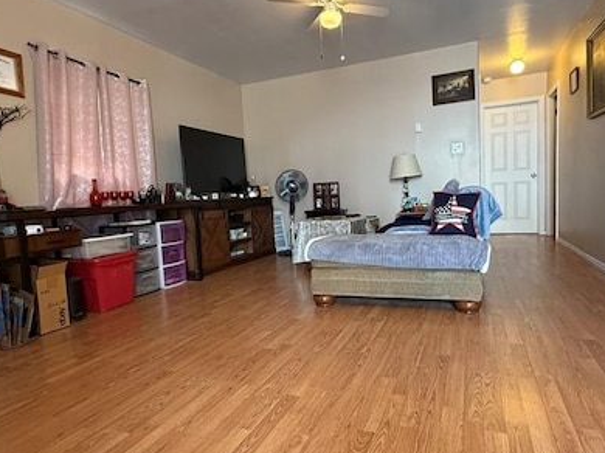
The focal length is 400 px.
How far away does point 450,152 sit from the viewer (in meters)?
4.99

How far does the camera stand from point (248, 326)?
8.41 feet

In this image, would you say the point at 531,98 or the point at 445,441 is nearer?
the point at 445,441

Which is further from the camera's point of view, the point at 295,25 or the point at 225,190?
the point at 225,190

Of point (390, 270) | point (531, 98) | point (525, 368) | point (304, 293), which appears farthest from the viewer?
point (531, 98)

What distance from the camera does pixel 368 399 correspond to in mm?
1584

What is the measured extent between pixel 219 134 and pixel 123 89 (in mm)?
1383

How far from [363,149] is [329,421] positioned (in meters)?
4.39

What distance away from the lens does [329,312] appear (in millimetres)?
2789

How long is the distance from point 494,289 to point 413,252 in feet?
3.26

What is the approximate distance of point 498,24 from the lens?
423 cm

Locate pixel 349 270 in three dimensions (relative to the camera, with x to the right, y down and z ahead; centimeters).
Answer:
(35, 32, 288)

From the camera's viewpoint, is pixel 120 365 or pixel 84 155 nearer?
pixel 120 365

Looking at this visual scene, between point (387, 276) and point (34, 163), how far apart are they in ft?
9.47

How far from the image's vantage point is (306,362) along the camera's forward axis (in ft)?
6.47

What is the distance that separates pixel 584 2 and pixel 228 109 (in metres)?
4.20

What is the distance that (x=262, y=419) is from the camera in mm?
1479

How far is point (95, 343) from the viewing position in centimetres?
238

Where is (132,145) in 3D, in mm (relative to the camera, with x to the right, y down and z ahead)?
(-1706, -817, 3979)

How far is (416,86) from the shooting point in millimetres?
5072

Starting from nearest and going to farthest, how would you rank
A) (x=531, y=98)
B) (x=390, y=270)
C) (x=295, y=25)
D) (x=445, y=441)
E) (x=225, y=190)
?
(x=445, y=441) < (x=390, y=270) < (x=295, y=25) < (x=225, y=190) < (x=531, y=98)

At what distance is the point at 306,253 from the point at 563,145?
393 cm

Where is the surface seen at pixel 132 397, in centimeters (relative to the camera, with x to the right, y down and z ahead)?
(-72, 73, 168)
